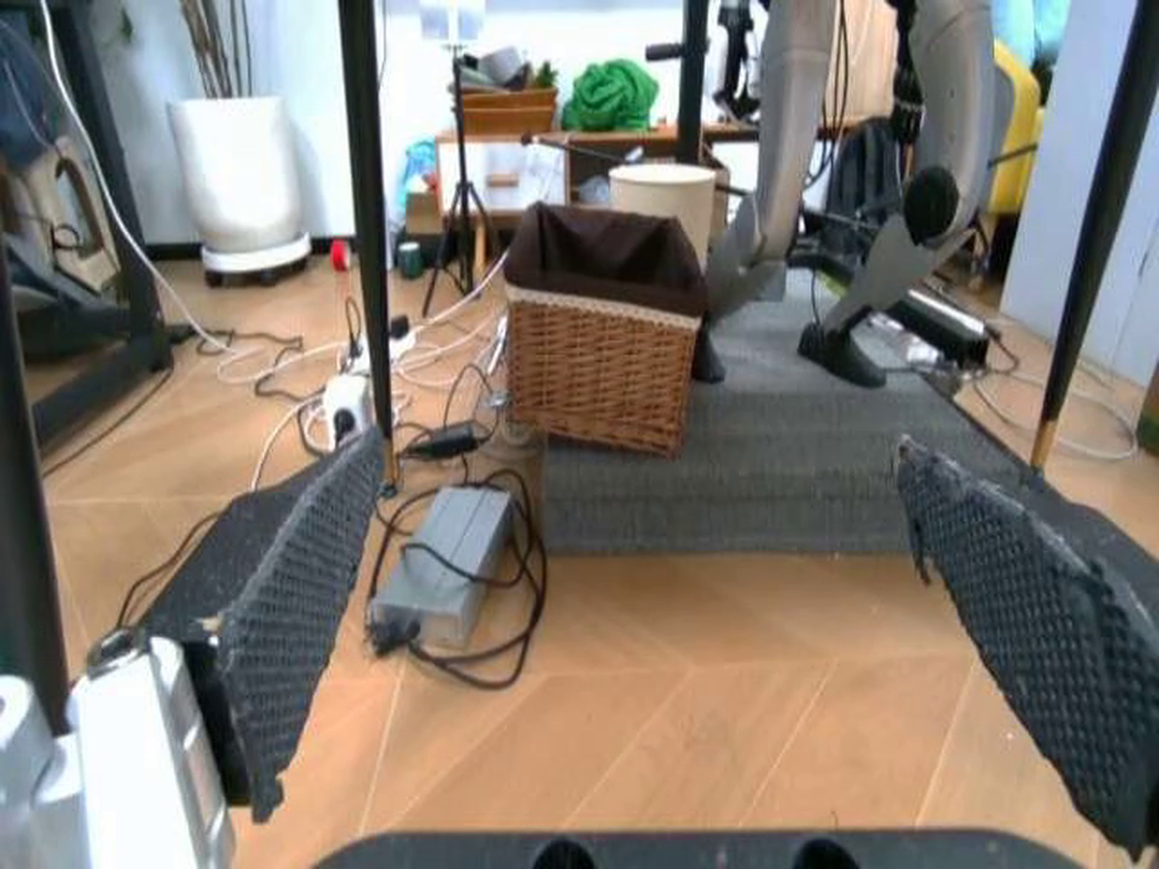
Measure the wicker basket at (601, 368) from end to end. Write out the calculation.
Actual size ≈ 28.5 cm
Endpoints: (511, 348), (689, 389)
Size in the image = sqrt((689 - 511)^2 + (389 - 348)^2) = 183 px
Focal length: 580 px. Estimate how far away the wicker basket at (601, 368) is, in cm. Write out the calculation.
Distance = focal length * actual size / size in the image = 580 * 28.5 / 183 = 90.3 cm
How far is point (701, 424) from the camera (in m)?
1.036
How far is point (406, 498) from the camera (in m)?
1.090
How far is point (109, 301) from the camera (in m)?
1.664
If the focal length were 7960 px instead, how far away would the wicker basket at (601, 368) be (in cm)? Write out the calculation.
Distance = focal length * actual size / size in the image = 7960 * 28.5 / 183 = 1239.7 cm
